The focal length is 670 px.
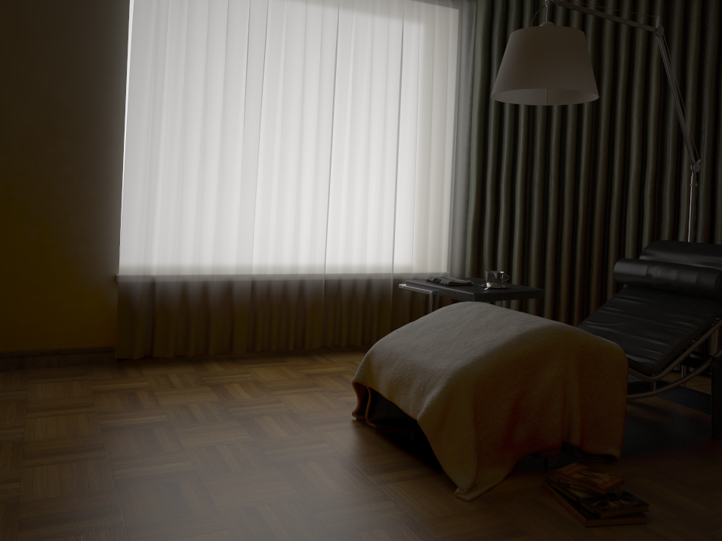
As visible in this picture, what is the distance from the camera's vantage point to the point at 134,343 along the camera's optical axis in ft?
11.7

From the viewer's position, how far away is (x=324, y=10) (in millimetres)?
3814

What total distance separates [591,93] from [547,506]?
170 centimetres

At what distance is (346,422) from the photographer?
113 inches

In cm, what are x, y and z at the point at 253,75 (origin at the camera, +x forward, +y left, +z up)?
(367, 61, 109)

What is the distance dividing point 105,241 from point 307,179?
117 cm

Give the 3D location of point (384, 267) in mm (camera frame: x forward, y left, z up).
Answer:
(4185, -144, 21)

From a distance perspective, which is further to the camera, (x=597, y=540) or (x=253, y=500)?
(x=253, y=500)

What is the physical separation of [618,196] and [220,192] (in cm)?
238

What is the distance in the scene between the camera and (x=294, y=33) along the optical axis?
377cm

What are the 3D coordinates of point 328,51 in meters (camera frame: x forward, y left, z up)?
(3.87, 0.20, 1.30)

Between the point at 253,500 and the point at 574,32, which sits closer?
the point at 253,500

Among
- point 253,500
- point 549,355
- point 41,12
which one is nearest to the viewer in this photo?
point 253,500

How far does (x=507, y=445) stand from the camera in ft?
7.79

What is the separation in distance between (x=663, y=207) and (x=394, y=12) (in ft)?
6.65

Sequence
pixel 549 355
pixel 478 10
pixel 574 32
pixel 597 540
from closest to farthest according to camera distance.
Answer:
pixel 597 540
pixel 549 355
pixel 574 32
pixel 478 10

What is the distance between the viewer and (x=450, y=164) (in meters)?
4.34

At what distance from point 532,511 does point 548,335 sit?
603 millimetres

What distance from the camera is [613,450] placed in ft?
8.31

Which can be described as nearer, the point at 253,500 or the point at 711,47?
the point at 253,500

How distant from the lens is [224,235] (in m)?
3.73

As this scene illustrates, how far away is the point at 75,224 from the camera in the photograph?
347cm

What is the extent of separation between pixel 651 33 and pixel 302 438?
3134 mm
